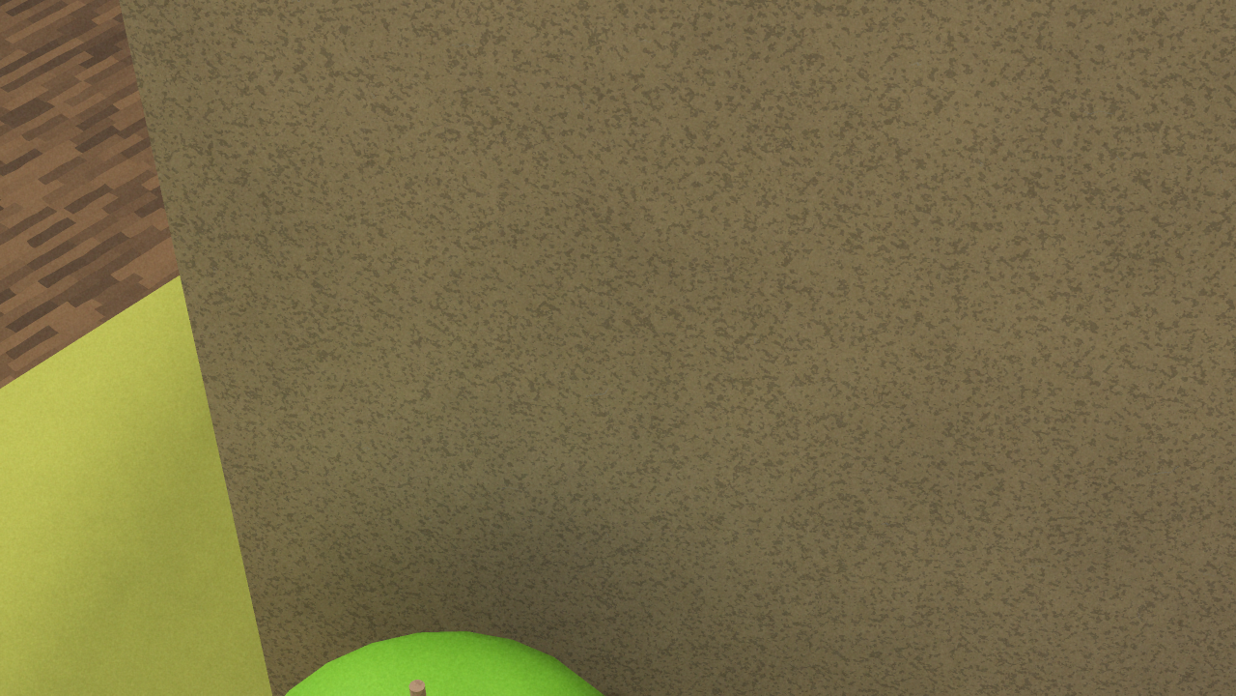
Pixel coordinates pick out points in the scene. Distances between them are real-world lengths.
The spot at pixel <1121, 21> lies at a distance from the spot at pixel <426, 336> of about 0.13 metres.
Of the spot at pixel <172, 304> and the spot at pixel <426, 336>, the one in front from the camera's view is the spot at pixel <426, 336>.
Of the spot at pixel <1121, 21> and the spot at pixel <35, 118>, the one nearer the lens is the spot at pixel <1121, 21>.
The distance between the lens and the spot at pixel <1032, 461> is 0.34 metres.
